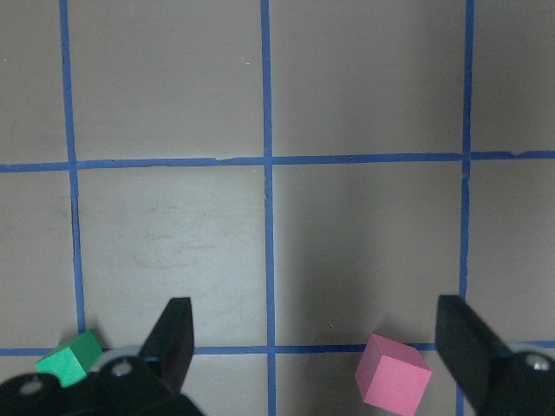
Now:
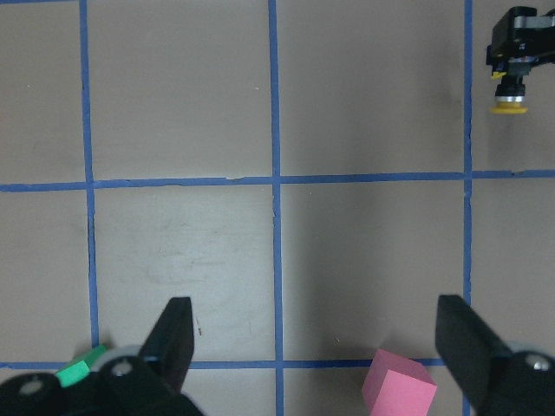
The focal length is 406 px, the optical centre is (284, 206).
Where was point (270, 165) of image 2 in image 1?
[262, 144]
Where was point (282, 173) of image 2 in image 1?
[274, 154]
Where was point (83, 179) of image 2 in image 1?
[66, 159]
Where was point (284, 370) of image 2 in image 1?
[276, 355]
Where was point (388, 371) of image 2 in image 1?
[383, 357]
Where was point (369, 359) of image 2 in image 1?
[363, 344]
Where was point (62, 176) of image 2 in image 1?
[44, 156]
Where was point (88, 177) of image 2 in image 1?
[71, 157]
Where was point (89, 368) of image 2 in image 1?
[75, 355]
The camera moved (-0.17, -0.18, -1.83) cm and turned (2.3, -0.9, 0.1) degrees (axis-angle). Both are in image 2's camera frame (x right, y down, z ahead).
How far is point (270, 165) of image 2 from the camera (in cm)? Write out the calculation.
Same point in image 1: (262, 144)
Lens distortion: small
Corrected for the turn = (262, 144) rotated by (-2.3, 0.9, -0.1) degrees = (268, 161)
Parallax in y = 161 − 165 = -4 px, too small to triangulate
Depth ≈ 51.0 cm
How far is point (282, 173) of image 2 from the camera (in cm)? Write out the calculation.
Same point in image 1: (274, 154)
Lens distortion: small
Corrected for the turn = (274, 154) rotated by (-2.3, 0.9, -0.1) degrees = (280, 171)
Parallax in x = 280 − 282 = -2 px, too small to triangulate
Depth ≈ 51.0 cm
